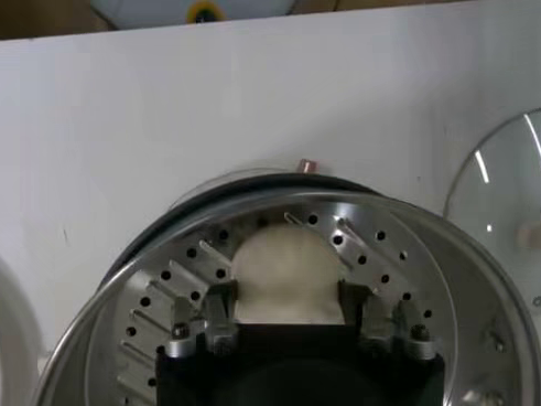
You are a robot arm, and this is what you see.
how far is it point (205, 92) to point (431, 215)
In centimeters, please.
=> 26.9cm.
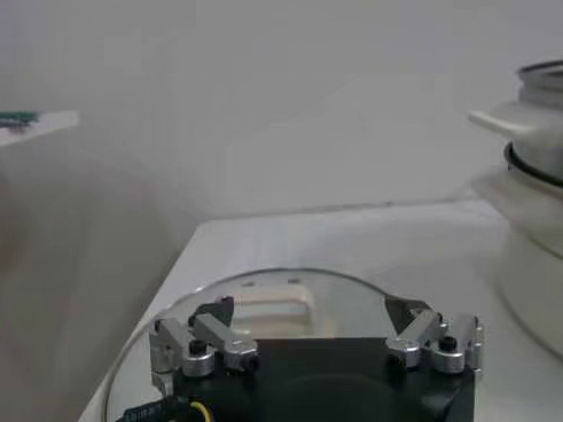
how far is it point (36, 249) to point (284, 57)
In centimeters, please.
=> 56.4cm.
